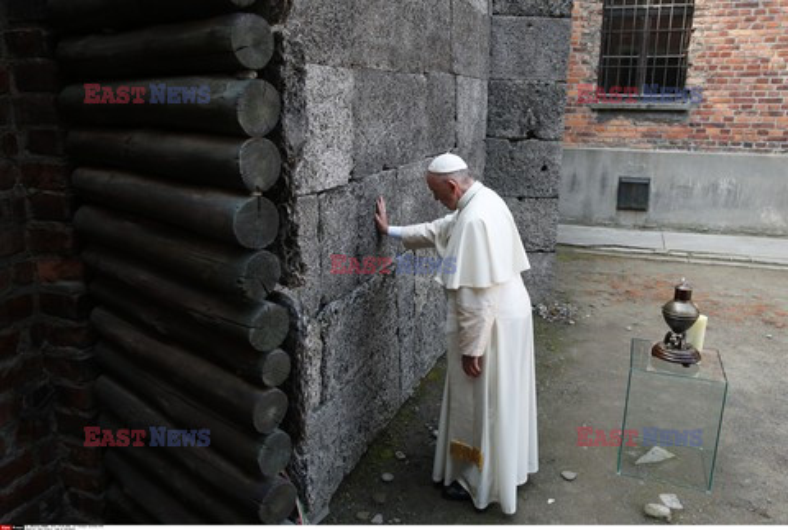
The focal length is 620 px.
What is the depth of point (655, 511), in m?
3.31
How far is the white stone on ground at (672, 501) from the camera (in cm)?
341.6
